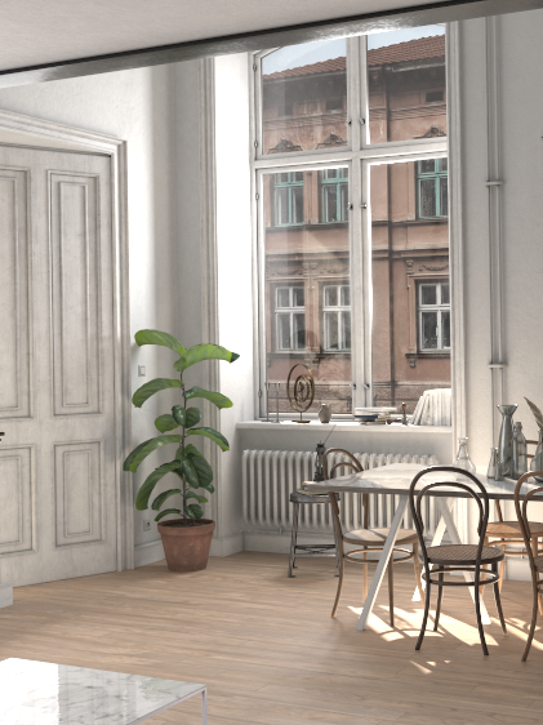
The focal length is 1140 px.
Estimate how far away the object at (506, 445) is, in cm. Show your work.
Edges: (505, 403), (509, 478)
Real size ≈ 40.7 cm
Size in the image = √((509 - 505)² + (478 - 403)²) = 75 px
Distance = focal length · real size / size in the image = 1140 · 40.7 / 75 = 618.6 cm
